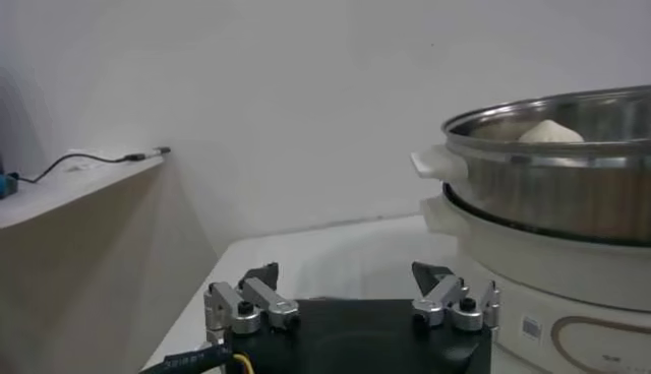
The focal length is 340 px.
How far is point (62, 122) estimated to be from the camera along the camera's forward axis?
26.78 inches

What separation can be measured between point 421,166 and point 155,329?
802mm

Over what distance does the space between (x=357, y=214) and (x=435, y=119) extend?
0.806 ft

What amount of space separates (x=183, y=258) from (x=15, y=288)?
43.8 cm

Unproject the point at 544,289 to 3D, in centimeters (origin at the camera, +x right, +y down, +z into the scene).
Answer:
(18.0, 8.2, 27.5)

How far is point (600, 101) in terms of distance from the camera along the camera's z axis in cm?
41.2

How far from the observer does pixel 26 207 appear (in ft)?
1.317

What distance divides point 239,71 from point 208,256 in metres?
0.407

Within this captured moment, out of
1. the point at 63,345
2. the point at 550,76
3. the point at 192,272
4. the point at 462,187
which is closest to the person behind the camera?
the point at 462,187

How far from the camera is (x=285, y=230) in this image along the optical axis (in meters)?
0.723

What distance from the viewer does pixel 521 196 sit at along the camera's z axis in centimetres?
26.1

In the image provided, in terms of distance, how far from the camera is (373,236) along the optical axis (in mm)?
638

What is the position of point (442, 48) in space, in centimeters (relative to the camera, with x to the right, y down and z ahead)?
(20.6, -25.5, 59.9)

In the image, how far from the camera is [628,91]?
399mm

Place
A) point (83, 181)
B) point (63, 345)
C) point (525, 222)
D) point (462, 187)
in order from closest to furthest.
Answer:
point (525, 222) → point (462, 187) → point (83, 181) → point (63, 345)

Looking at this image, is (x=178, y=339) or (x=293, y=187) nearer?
(x=178, y=339)

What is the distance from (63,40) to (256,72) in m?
0.376

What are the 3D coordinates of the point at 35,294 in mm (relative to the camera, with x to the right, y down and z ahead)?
(-715, 253, 805)

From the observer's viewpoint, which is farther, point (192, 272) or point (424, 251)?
point (192, 272)

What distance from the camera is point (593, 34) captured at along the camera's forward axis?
577mm

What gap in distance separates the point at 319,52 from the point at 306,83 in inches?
2.41

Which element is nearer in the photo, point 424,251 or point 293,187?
point 424,251

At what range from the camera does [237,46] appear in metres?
0.619
